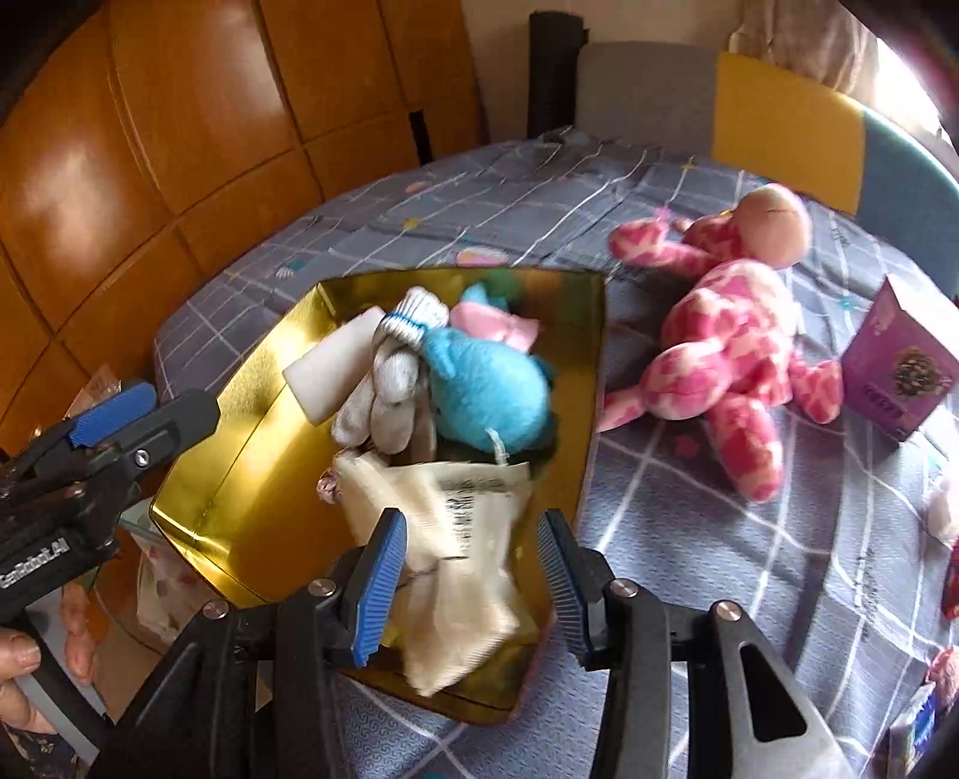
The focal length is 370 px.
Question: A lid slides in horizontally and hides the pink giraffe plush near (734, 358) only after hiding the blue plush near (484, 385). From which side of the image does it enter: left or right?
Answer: left

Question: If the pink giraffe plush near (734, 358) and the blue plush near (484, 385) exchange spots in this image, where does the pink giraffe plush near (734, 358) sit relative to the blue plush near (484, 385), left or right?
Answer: left

